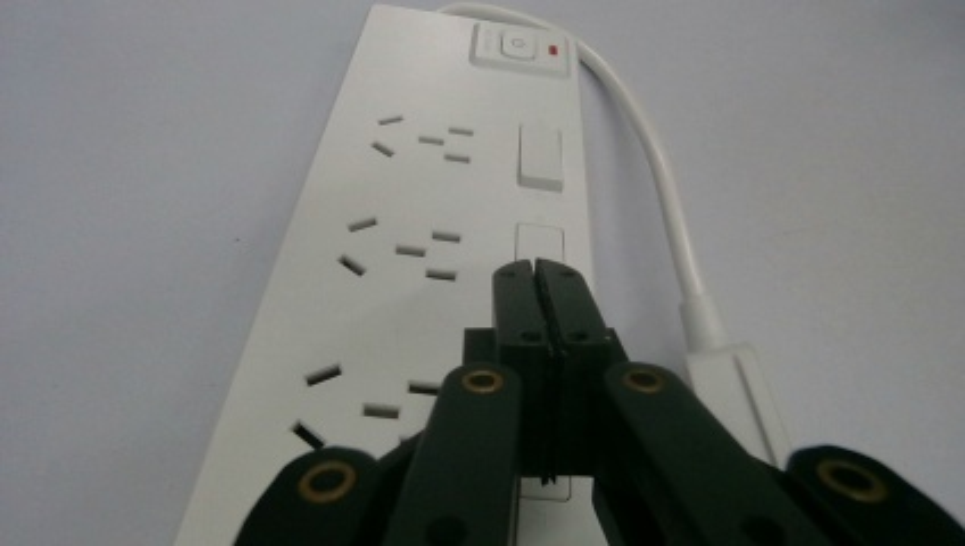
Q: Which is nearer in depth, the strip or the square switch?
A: the strip
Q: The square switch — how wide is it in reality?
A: approx. 1.3 centimeters
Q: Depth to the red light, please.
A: approx. 19.0 centimeters
